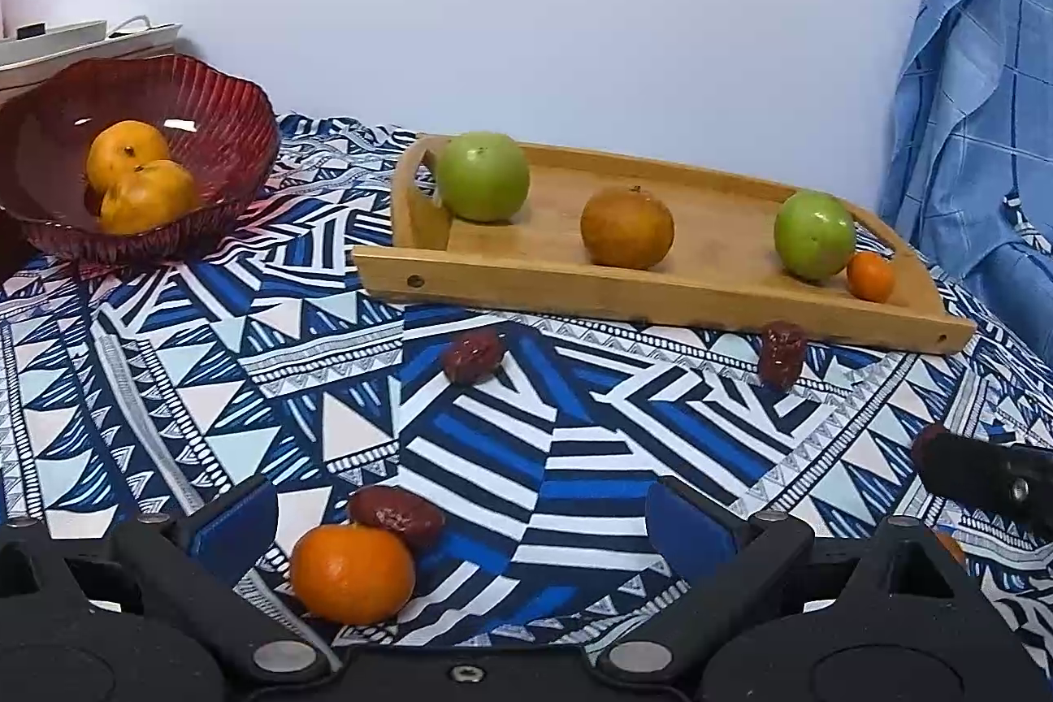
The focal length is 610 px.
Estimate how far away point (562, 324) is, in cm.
29.6
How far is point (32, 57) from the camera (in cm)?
39.3
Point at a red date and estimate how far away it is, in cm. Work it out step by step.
Pixel: (398, 513)
Edges: (353, 492), (439, 537)
Size in pixels = √((439 - 353)² + (537 - 492)²) = 97 px
Real size ≈ 3.1 cm
Depth = focal length × real size / size in pixels = 610 × 3.1 / 97 = 19.5 cm
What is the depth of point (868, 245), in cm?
42.6
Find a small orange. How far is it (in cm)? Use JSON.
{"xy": [872, 275], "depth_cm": 32.5}
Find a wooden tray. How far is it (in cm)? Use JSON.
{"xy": [665, 298], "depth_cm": 29.1}
